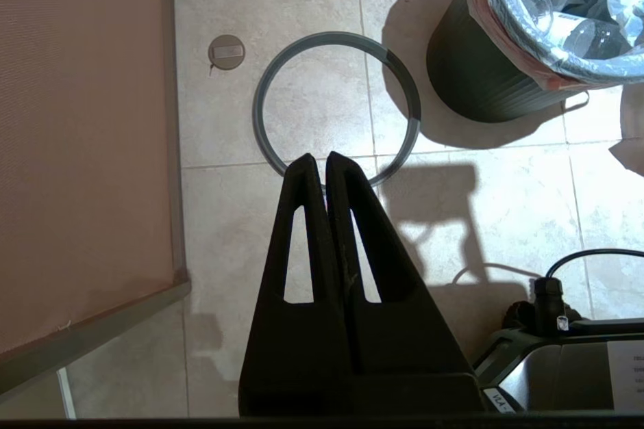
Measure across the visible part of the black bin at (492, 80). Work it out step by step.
Real span ≈ 18.3 cm
Edge pixels: (434, 30), (531, 113)
Span in the image = sqrt((531 - 434)^2 + (113 - 30)^2) = 128 px
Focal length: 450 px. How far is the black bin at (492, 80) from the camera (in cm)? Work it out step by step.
Distance from the camera = focal length * real span / span in the image = 450 * 18.3 / 128 = 64.3 cm
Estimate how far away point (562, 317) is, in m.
0.452
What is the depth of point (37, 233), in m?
0.305
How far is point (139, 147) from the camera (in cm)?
51.0
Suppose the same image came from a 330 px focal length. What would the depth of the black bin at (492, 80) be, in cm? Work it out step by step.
Distance from the camera = focal length * real span / span in the image = 330 * 18.3 / 128 = 47.2 cm
